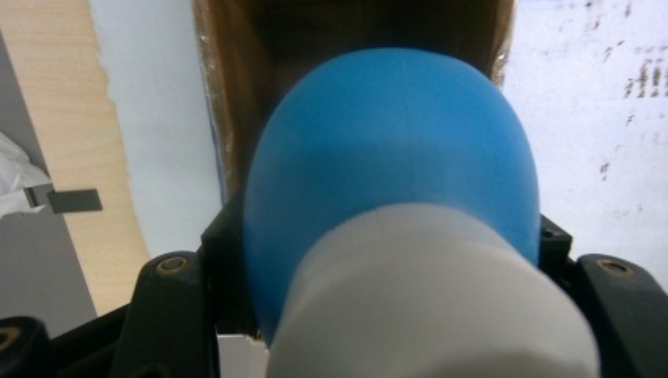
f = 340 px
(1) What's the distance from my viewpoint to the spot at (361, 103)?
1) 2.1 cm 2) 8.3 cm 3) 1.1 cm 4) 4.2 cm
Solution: 2)
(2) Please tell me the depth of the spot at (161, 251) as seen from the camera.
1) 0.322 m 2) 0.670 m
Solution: 1)
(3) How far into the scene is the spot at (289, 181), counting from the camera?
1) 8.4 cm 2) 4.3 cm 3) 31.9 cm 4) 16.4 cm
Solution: 1)
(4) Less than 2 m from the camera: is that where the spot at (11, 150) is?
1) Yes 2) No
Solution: 1)
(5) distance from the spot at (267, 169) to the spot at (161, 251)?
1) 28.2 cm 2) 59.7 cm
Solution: 1)
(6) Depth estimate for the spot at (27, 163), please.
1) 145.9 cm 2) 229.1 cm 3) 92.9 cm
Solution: 3)
